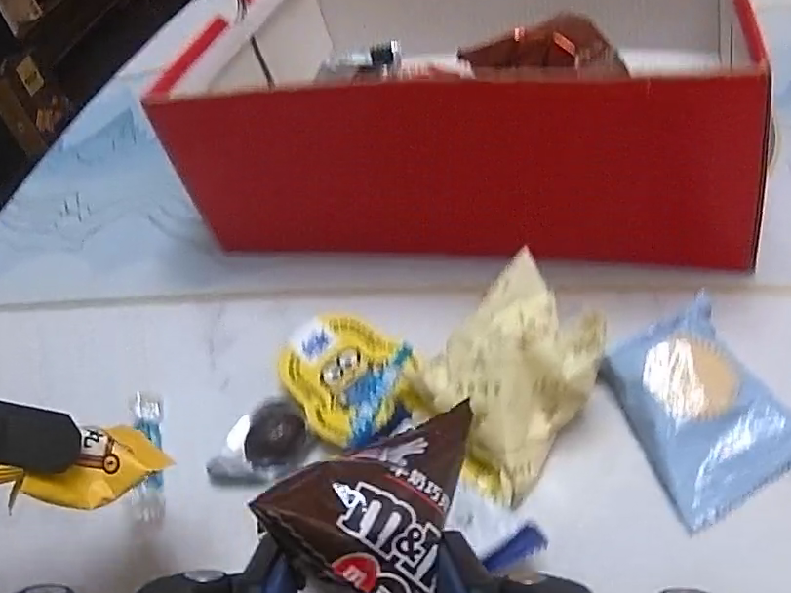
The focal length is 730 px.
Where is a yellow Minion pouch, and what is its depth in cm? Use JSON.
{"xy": [339, 372], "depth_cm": 31.4}
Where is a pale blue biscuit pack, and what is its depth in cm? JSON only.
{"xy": [710, 411], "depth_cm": 25.1}
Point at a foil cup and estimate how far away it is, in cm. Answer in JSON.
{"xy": [266, 440], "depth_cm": 30.5}
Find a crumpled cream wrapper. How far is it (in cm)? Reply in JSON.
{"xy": [520, 376], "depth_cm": 25.5}
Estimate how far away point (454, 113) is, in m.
0.28
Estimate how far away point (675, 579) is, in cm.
23.1
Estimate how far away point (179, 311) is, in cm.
38.8
